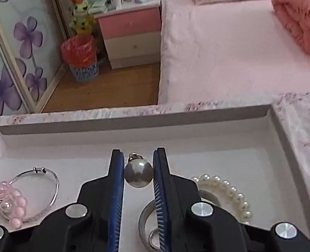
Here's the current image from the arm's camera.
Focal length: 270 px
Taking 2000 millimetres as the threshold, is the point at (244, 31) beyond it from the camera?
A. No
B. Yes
A
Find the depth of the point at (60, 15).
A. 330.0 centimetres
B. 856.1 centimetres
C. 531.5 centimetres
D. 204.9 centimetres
D
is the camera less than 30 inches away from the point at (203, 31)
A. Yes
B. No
B
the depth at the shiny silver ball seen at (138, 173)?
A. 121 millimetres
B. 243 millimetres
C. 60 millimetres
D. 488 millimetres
A
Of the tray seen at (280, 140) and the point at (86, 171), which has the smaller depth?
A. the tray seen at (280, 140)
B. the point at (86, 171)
A
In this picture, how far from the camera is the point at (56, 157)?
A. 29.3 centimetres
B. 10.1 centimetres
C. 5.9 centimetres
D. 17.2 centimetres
A
